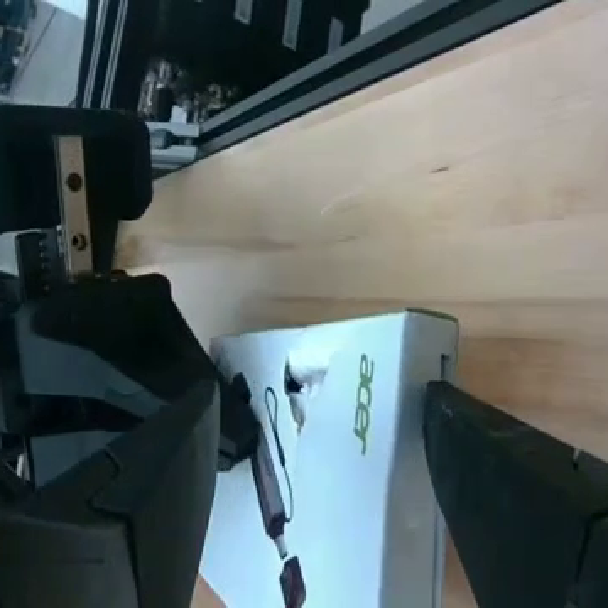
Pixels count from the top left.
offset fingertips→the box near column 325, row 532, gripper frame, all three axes Right 0 centimetres; down 3 centimetres; back 0 centimetres
